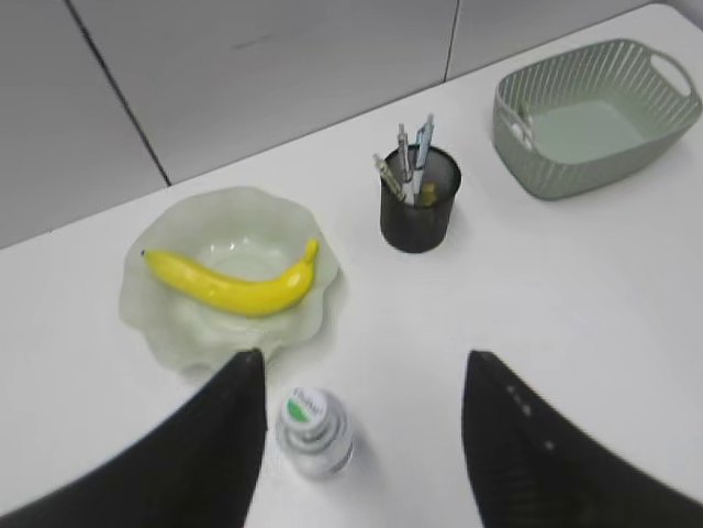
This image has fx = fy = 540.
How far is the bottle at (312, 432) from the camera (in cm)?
39.6
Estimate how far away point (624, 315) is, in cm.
57.3
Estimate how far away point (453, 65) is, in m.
0.739
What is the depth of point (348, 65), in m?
0.654
